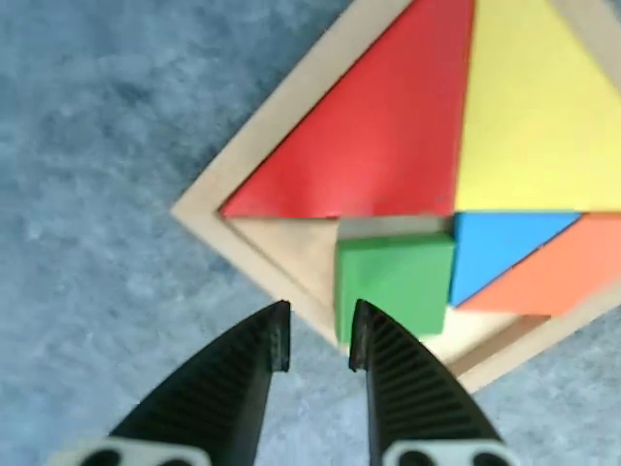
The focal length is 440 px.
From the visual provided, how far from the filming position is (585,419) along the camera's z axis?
0.548 feet

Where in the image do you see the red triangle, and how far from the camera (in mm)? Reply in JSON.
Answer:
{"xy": [359, 135], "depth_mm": 118}

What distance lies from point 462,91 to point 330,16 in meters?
0.039

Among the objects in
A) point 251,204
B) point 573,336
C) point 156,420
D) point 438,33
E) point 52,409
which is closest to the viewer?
point 156,420

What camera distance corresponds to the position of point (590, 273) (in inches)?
5.21

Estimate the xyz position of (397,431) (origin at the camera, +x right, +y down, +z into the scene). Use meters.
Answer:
(0.014, 0.036, 0.081)

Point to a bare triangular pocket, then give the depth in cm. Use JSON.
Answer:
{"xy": [291, 251], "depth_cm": 13.8}

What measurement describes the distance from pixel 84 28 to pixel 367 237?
99 millimetres

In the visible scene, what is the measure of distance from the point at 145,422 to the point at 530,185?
0.358 ft

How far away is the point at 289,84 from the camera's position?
4.53 inches

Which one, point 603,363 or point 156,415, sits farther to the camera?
point 603,363

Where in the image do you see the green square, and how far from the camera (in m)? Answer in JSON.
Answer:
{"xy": [392, 276], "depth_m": 0.136}

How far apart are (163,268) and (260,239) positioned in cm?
4.0

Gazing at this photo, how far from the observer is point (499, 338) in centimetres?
15.1

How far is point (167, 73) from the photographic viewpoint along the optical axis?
0.123 m

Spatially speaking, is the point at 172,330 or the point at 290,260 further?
the point at 172,330

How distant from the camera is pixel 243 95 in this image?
0.409 ft

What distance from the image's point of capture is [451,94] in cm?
11.3

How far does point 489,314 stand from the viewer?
149 mm

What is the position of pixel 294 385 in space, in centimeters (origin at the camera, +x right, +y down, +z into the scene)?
(-1.0, 5.9, 17.1)

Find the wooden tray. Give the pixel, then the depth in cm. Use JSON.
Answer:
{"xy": [198, 209], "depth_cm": 13.3}
